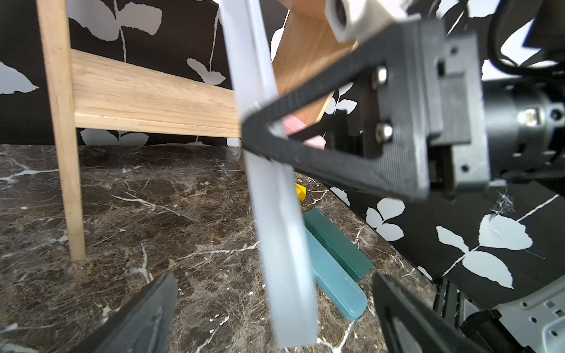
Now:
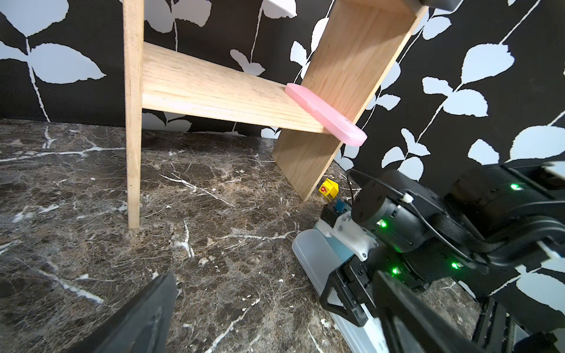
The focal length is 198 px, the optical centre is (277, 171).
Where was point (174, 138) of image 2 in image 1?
[128, 153]
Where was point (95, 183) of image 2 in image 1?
[27, 212]
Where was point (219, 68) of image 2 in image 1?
[173, 79]
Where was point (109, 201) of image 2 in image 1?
[45, 232]
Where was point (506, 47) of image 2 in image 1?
hidden
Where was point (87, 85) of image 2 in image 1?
[14, 99]
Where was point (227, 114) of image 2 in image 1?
[179, 128]
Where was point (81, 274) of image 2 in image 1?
[8, 324]
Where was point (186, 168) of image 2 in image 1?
[143, 185]
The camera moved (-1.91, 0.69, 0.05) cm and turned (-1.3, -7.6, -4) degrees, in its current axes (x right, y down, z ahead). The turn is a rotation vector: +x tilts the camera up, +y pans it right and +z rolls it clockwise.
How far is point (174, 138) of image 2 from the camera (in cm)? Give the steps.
In image 1: (128, 153)
Lens distortion: small
With the camera's turn undone = (128, 153) rotated by (1.3, 7.6, 4) degrees = (167, 141)
Shift in x = 167 - 174 = -7 px, too small to triangulate
Depth by eye ≈ 52.5 cm
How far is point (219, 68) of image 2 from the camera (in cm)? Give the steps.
In image 1: (173, 79)
Lens distortion: small, but non-square pixels can throw off triangulation
Depth by eye ≈ 39.1 cm
